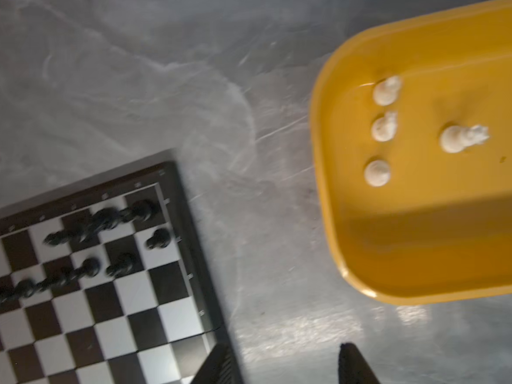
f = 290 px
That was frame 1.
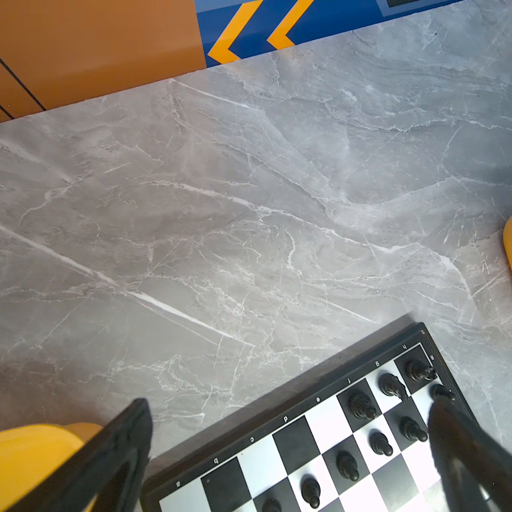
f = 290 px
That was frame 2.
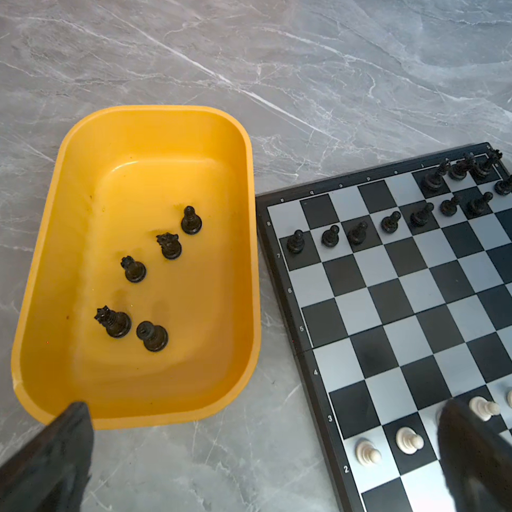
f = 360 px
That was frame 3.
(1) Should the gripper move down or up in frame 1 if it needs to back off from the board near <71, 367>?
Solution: Up
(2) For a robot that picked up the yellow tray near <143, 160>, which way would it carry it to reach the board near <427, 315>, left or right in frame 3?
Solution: Right
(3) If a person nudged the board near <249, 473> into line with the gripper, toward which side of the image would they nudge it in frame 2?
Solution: Right
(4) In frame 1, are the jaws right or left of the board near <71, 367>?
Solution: Right
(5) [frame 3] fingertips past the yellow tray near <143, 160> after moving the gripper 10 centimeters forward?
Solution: No
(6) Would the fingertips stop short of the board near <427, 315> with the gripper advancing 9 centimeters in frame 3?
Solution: Yes
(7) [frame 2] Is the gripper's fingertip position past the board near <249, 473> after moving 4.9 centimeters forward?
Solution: No
